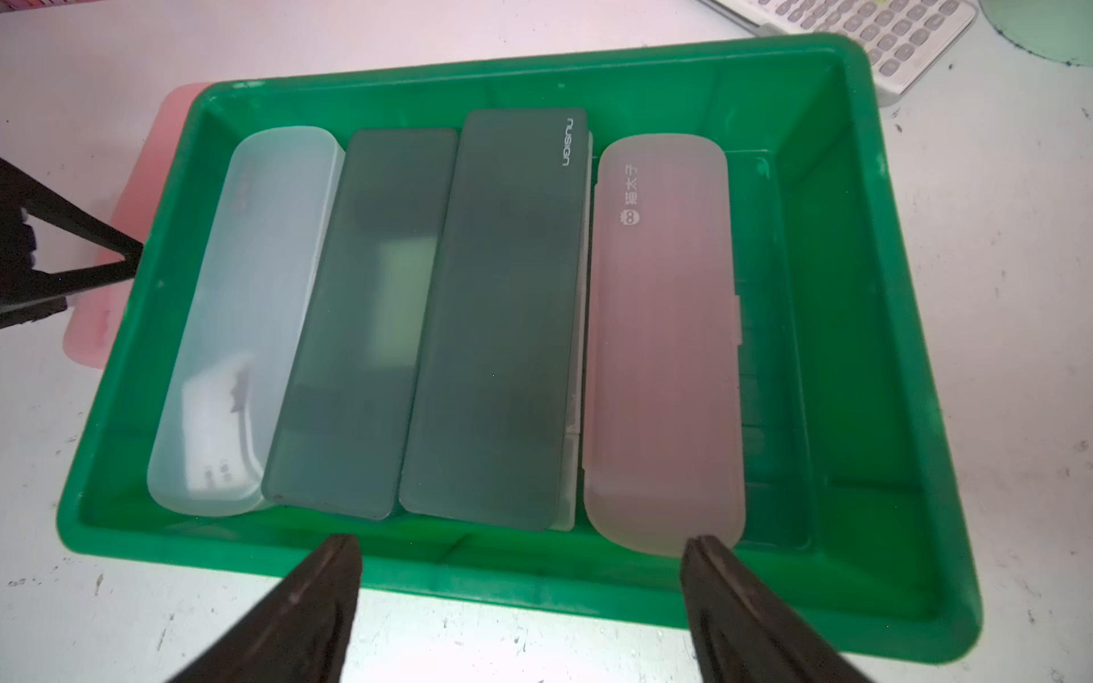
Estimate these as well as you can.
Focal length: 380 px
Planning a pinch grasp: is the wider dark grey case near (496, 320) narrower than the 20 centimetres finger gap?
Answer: yes
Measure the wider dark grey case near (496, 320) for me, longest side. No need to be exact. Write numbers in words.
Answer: twenty-one centimetres
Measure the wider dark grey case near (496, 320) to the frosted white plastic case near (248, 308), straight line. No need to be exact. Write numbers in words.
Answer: fifteen centimetres
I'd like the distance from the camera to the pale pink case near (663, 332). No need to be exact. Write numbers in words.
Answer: twenty-one centimetres
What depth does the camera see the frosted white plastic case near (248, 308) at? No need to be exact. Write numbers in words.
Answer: twenty-two centimetres
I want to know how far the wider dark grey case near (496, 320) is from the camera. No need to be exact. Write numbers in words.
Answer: nineteen centimetres
